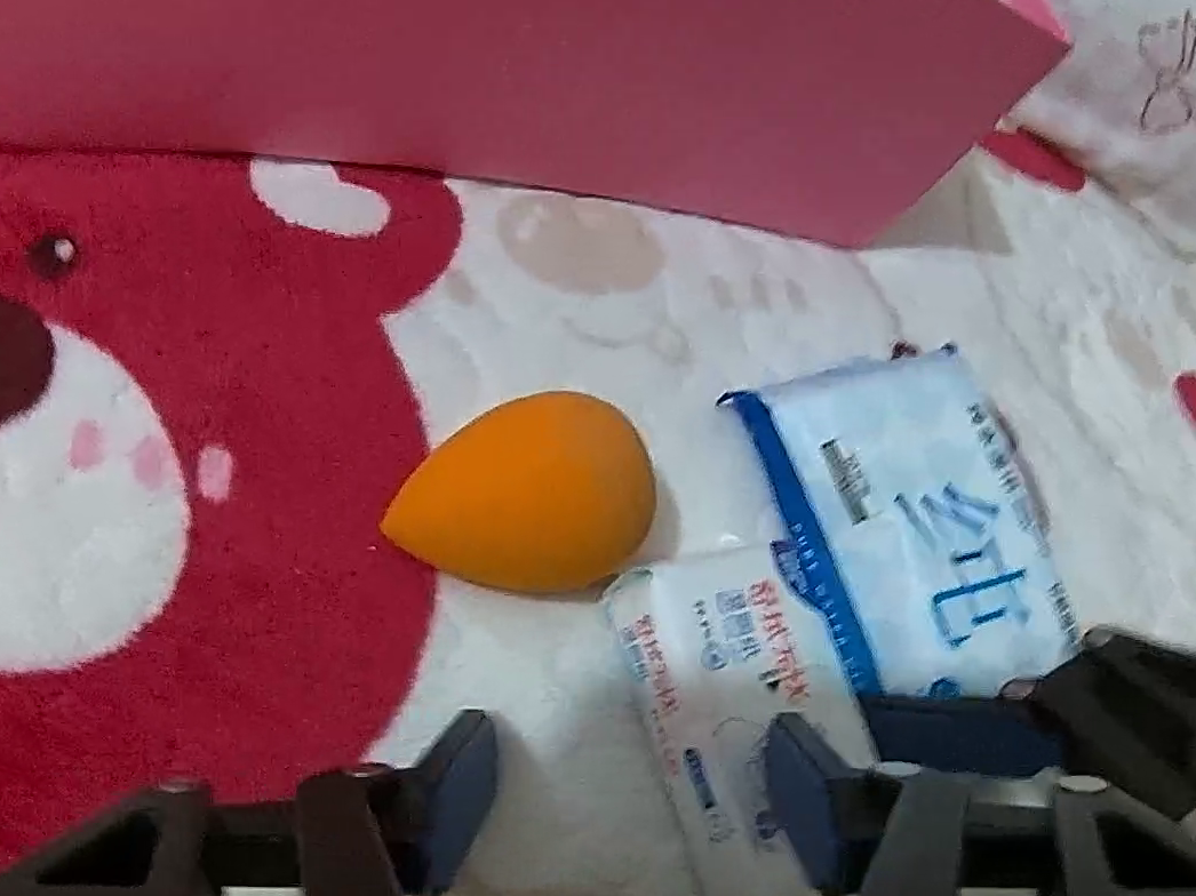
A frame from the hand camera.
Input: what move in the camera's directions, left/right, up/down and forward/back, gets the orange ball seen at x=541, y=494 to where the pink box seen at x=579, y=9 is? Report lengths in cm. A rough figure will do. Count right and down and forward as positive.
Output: (1, -11, 1)
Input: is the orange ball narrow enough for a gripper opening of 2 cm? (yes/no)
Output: no
